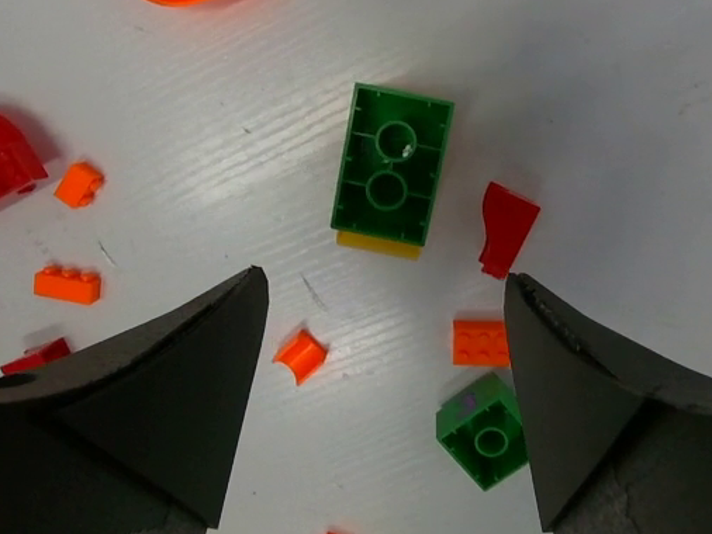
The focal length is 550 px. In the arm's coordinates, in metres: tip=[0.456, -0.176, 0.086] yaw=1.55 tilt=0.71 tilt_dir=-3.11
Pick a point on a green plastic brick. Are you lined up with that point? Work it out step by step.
Green plastic brick: pixel (397, 138)
Going straight down, the gripper lands at: (393, 252)
Offset right in the image ≈ 0.001 m
Offset up in the image ≈ 0.037 m
Image right, in the arm's axes = (cos(yaw), sin(yaw)) = (cos(1.55), sin(1.55)) = (0.021, 1.000)
Image up, in the arm's axes = (-sin(yaw), cos(yaw)) = (-1.000, 0.021)
Move = offset right × image right + offset up × image up = 0.001 × (0.021, 1.000) + 0.037 × (-1.000, 0.021) = (-0.037, 0.002) m
New position = tip + move = (0.456, -0.176) + (-0.037, 0.002) = (0.419, -0.174) m
Length of the move = √((-0.037)² + 0.002²) = 0.037 m
Lined up (within 0.02 m)? 0.037 ≥ 0.02, so no
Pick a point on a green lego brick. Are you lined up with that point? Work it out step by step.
Green lego brick: pixel (479, 423)
Going straight down, the gripper lands at: (393, 252)
Offset right in the image ≈ 0.034 m
Offset up in the image ≈ -0.077 m
Image right, in the arm's axes = (cos(yaw), sin(yaw)) = (cos(1.55), sin(1.55)) = (0.021, 1.000)
Image up, in the arm's axes = (-sin(yaw), cos(yaw)) = (-1.000, 0.021)
Move = offset right × image right + offset up × image up = 0.034 × (0.021, 1.000) + (-0.077) × (-1.000, 0.021) = (0.078, 0.032) m
New position = tip + move = (0.456, -0.176) + (0.078, 0.032) = (0.534, -0.144) m
Length of the move = √(0.078² + 0.032²) = 0.084 m
Lined up (within 0.02 m)? 0.084 ≥ 0.02, so no
